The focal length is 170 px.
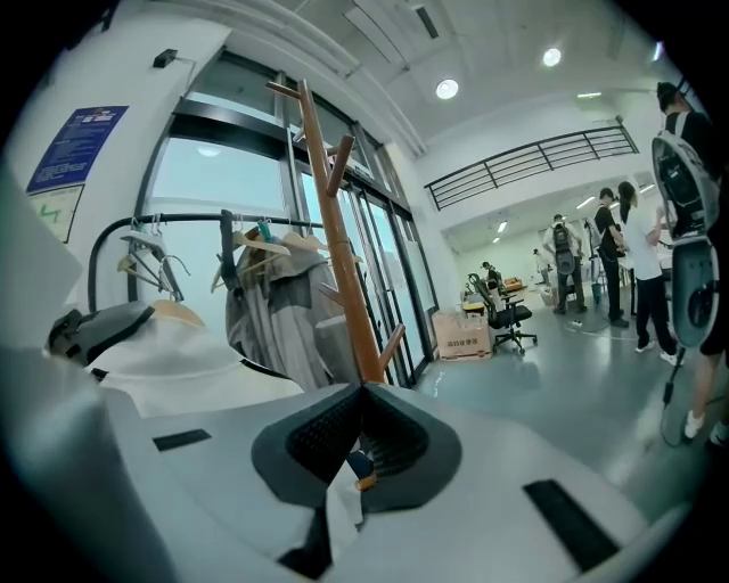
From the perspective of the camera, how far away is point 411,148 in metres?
3.675

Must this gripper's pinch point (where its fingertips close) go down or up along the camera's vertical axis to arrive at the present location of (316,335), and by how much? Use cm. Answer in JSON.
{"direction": "down", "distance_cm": 6.7}

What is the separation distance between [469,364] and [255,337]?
2.334m

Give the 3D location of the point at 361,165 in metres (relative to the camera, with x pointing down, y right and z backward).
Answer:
(-2.032, -0.051, -2.346)

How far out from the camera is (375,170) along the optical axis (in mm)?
2642

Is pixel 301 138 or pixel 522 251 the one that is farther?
pixel 522 251

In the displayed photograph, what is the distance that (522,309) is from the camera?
1799 millimetres

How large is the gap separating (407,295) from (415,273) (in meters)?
0.584

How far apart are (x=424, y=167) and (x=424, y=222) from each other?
2162mm

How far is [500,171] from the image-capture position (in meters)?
2.958

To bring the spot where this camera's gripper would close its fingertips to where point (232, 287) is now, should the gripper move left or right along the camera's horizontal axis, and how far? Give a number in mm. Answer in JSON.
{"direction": "left", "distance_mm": 375}

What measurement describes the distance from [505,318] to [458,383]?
44.01 inches

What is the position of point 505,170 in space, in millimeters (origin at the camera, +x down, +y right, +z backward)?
(-2977, 3365, -2894)

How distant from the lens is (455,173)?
352.9 cm

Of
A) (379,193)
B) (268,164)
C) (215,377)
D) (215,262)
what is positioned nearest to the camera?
(215,377)

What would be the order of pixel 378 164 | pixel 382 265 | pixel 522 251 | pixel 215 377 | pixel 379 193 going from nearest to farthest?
1. pixel 215 377
2. pixel 382 265
3. pixel 379 193
4. pixel 378 164
5. pixel 522 251

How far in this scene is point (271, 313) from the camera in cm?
50.6

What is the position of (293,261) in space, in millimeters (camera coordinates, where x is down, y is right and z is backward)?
(-102, -222, -506)

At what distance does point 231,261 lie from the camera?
0.437 meters

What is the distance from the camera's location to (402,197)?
328.5 cm

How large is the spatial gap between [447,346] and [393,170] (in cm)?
372.7

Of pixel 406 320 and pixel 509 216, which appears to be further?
pixel 509 216

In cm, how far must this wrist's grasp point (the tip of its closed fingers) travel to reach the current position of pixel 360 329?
13.9

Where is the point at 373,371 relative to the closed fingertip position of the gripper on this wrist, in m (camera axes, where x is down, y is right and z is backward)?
(0.062, 0.019, -0.135)

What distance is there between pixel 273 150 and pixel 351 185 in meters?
0.875

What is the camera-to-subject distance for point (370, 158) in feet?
8.660

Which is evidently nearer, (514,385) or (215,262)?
(215,262)
